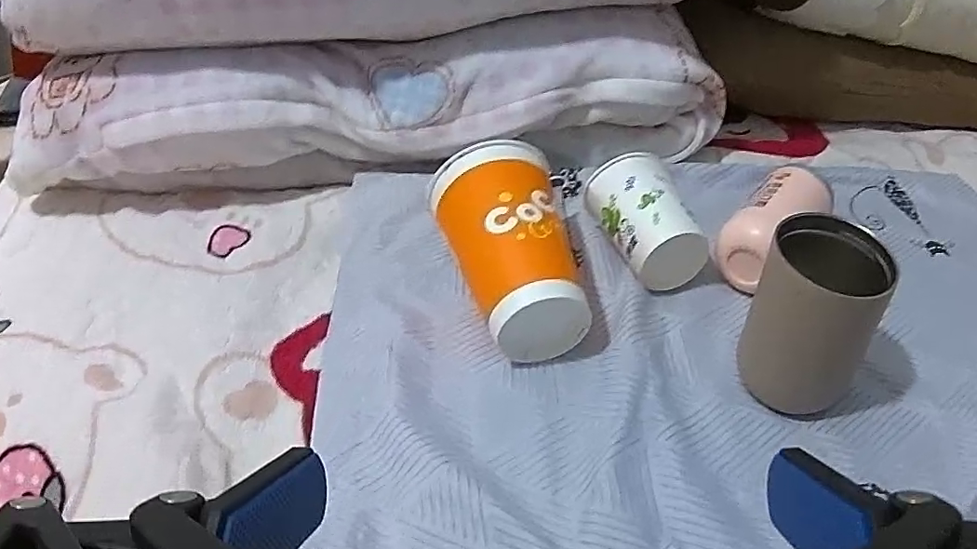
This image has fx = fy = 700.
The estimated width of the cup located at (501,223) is 6.8 centimetres.
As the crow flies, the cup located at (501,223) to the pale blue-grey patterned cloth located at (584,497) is 17.0 centimetres.
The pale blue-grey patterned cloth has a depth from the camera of 35.1 centimetres.
